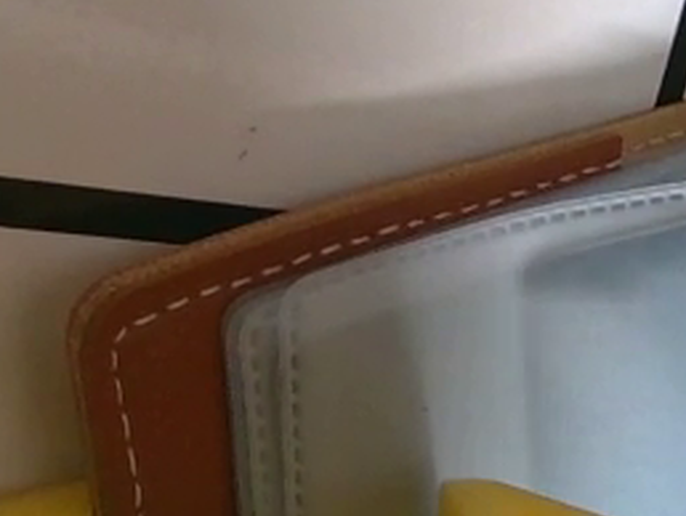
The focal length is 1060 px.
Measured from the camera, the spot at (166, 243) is 9 centimeters away.
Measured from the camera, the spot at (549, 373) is 10 centimeters away.
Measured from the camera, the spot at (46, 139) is 8 centimeters away.
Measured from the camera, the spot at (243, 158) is 9 centimeters away.
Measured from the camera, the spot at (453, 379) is 10 centimeters away.
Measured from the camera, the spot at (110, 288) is 8 centimeters away.
